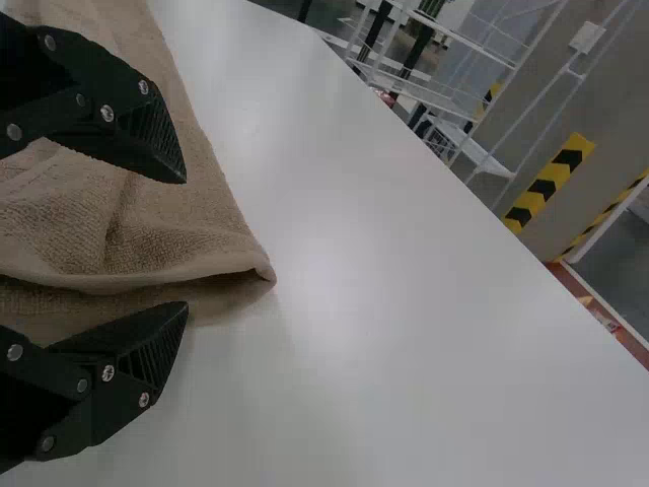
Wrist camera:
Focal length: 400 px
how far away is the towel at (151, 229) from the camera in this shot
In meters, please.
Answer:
I'd say 0.231 m.
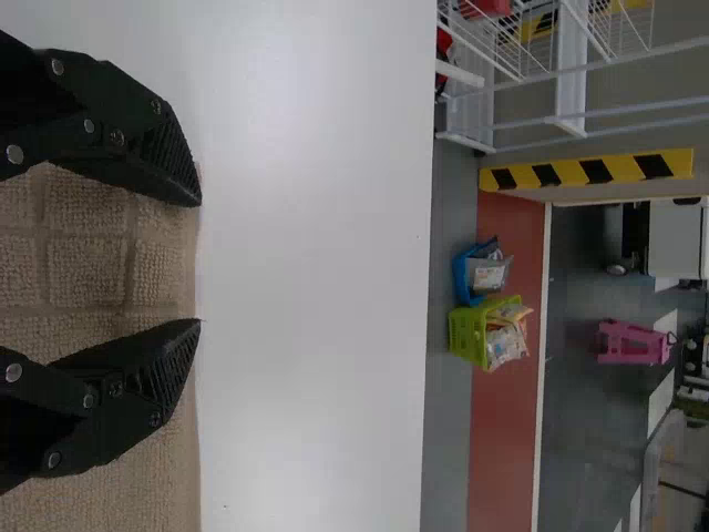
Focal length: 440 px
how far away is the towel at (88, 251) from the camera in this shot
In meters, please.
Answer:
I'd say 0.178 m.
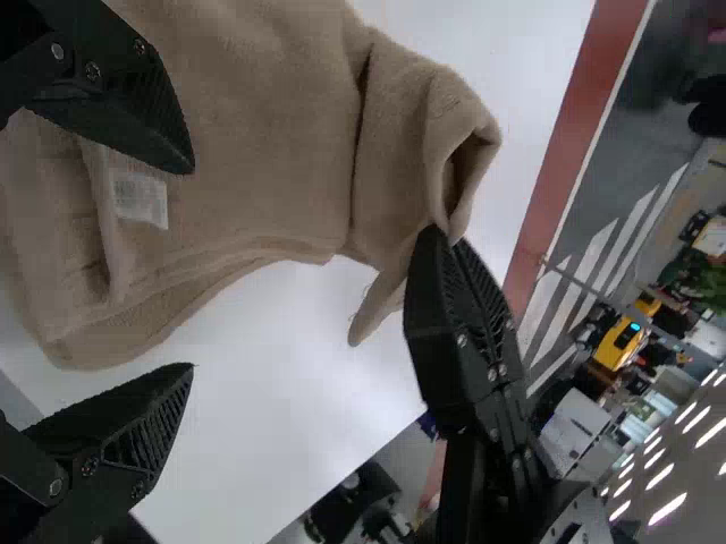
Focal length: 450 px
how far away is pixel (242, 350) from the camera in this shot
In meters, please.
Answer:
I'd say 0.404 m.
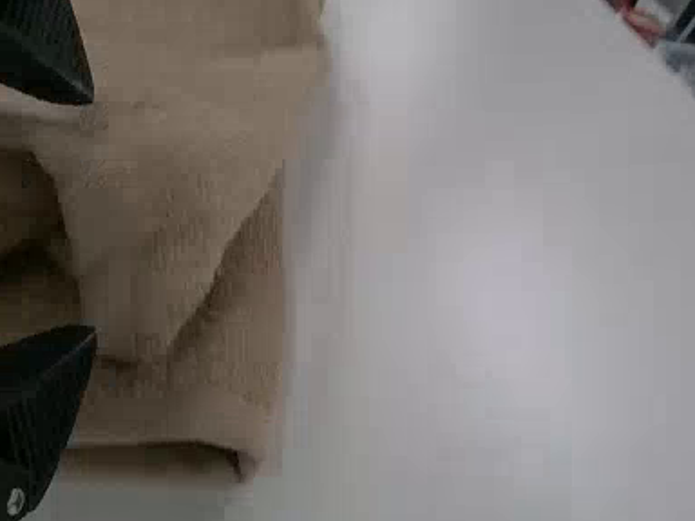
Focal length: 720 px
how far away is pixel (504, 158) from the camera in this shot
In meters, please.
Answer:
I'd say 0.405 m.
